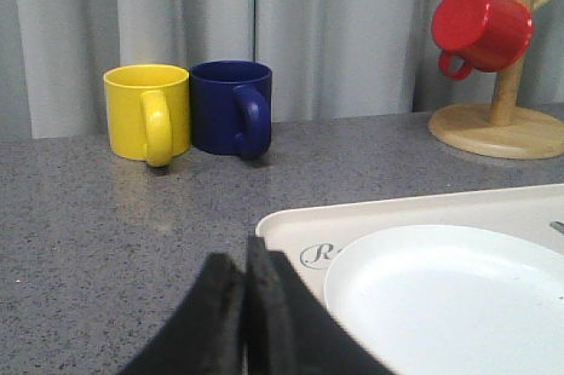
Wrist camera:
Q1. Destination is the red mug near column 479, row 28. Moving the plate near column 506, row 330 there: closer to the camera or farther from the camera?
A1. farther

Q2. In the wrist camera's frame, what's the left/right, up/down and forward/back translation from the plate near column 506, row 330 to the yellow mug near column 147, row 94? A rough figure will do.
A2. 26cm left, 17cm up, 21cm forward

Q3. hey, in this photo is the yellow mug near column 147, row 94 on the left or right side of the red mug near column 479, row 28?
A3. left

Q4. Is the width of the yellow mug near column 147, row 94 greater than 4.2cm? Reply YES or NO.
A4. YES

Q5. Compared to the tray near column 310, row 236, does the plate near column 506, row 330 lie to the left or the right in this wrist-camera image?
A5. right

Q6. Compared with the yellow mug near column 147, row 94, which side is the wooden stand near column 501, row 128 on in the image, left or right?
A6. right

